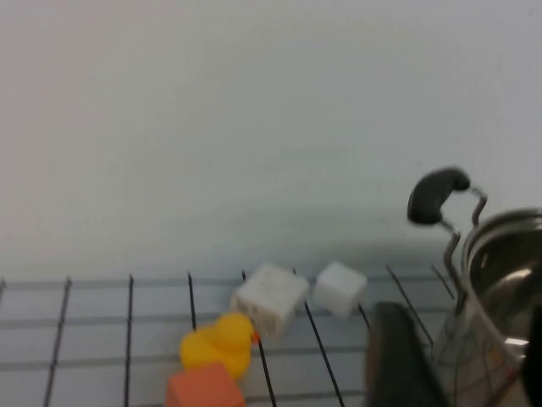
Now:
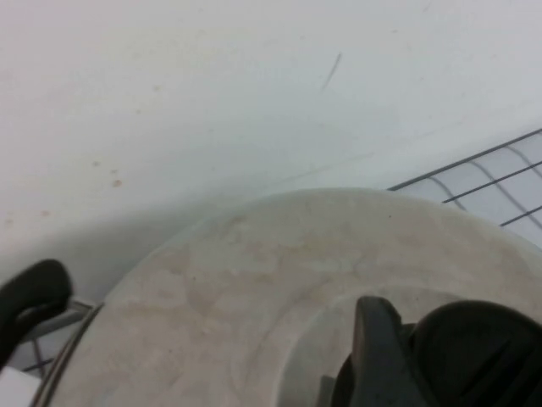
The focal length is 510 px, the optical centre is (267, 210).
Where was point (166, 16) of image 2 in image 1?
[492, 88]
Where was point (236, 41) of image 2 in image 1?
[522, 113]
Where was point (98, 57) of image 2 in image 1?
[450, 102]
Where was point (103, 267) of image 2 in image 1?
[381, 250]
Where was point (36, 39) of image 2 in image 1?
[428, 84]
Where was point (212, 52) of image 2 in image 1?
[506, 116]
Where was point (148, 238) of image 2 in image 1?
[414, 239]
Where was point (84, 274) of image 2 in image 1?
[368, 250]
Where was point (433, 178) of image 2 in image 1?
out of view
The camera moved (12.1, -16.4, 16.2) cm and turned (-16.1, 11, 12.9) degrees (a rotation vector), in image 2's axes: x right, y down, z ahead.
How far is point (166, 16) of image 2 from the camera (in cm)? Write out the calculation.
Same point in image 1: (492, 88)
Lens distortion: small
Without the rotation = (492, 88) rotated by (16.1, -11, -12.9) degrees = (353, -107)
Parallax in x = 353 - 166 = 187 px
Pixels from centre = 353 - 267 = 86 px
Depth = (focal length * move right - pixels from centre * move ahead) / parallax = (510 * 12.1 - 86 * 16.2) / 187 = (6171 - 1393.2) / 187 = 4777.8 / 187 = 25.5 cm
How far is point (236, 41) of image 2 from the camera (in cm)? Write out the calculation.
Same point in image 1: (522, 113)
Lens distortion: small
Without the rotation = (522, 113) rotated by (16.1, -11, -12.9) degrees = (385, -82)
Parallax in x = 385 - 236 = 149 px
Pixels from centre = 385 - 267 = 118 px
Depth = (focal length * move right - pixels from centre * move ahead) / parallax = (510 * 12.1 - 118 * 16.2) / 149 = (6171 - 1911.6) / 149 = 4259.4 / 149 = 28.6 cm
